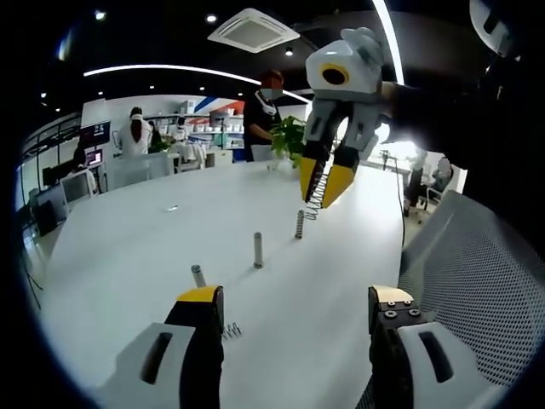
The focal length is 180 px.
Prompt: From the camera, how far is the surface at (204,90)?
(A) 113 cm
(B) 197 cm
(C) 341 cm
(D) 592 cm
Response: C

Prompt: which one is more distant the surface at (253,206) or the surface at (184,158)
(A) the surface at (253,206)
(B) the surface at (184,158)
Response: B

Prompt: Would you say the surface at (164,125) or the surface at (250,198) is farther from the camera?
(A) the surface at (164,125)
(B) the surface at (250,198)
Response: A

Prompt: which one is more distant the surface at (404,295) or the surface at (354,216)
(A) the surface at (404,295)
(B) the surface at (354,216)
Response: B

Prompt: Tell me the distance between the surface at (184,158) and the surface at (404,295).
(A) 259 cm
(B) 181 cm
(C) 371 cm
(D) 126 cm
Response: A

